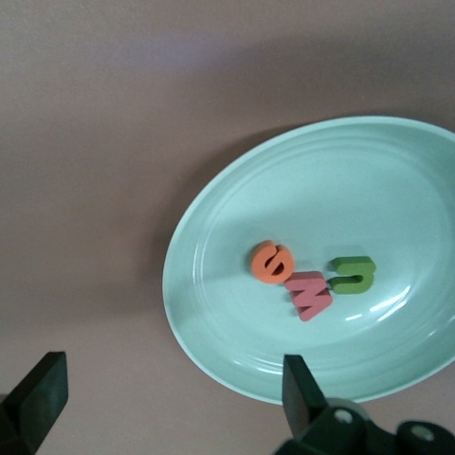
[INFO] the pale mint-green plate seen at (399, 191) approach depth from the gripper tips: 44 millimeters
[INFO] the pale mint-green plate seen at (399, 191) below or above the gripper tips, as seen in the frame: above
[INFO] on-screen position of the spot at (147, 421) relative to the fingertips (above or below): below
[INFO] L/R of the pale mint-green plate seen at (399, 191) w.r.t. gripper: right
